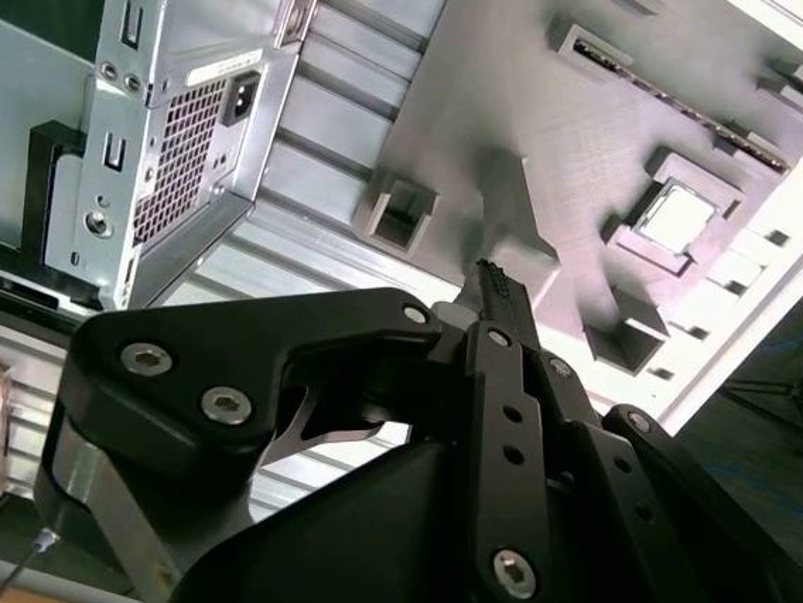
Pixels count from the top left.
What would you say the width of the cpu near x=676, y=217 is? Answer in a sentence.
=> The estimated width of the cpu near x=676, y=217 is 35 millimetres.
